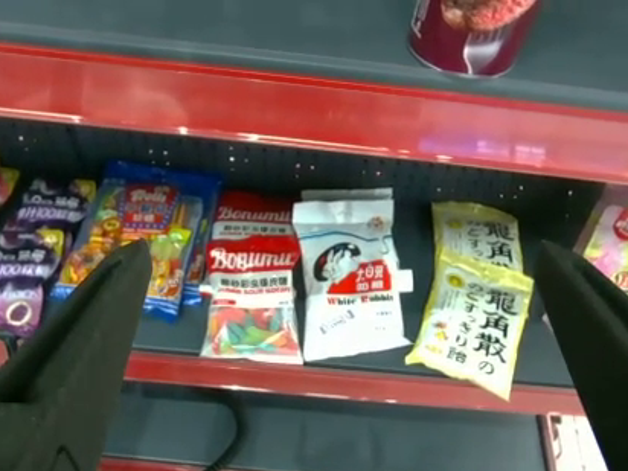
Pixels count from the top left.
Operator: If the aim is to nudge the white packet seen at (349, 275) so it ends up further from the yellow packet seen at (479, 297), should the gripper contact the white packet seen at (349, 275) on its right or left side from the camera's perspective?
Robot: right
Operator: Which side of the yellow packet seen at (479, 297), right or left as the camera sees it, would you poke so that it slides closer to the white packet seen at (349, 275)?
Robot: right
